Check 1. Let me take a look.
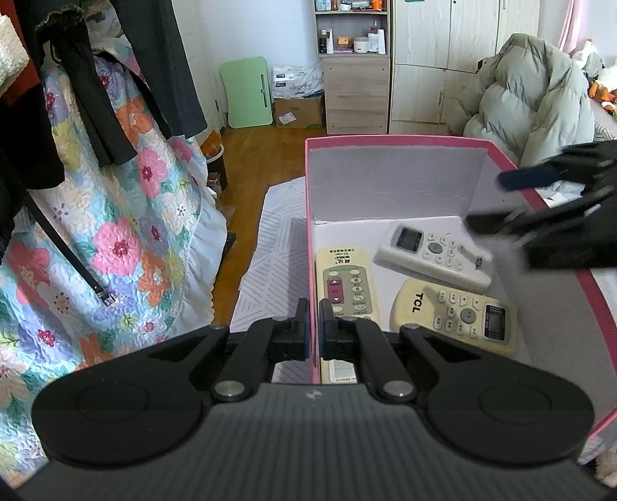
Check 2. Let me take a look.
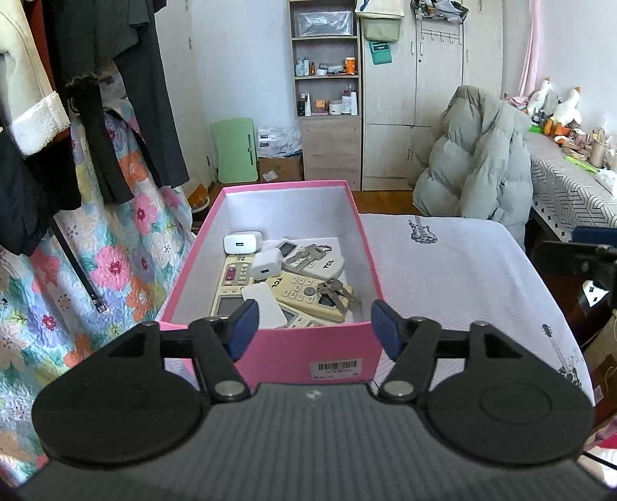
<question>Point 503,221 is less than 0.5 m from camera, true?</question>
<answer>no</answer>
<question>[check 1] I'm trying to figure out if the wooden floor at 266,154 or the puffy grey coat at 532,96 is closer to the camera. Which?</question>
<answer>Pretty sure it's the puffy grey coat.</answer>
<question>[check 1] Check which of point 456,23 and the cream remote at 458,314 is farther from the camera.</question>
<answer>That would be point 456,23.</answer>
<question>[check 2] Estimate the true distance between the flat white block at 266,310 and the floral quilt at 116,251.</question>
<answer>They're about 0.701 m apart.</answer>
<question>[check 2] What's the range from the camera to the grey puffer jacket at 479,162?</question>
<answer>Around 0.871 m.</answer>
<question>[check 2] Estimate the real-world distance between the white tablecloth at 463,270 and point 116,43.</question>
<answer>Close to 1.120 m.</answer>
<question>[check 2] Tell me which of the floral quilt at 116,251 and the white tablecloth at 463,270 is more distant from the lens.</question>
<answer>The floral quilt, it's more distant.</answer>
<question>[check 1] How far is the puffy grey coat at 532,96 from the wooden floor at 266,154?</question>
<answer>Somewhere around 1.667 m.</answer>
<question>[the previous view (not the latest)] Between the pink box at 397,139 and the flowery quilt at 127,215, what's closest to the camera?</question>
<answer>The pink box is nearer.</answer>
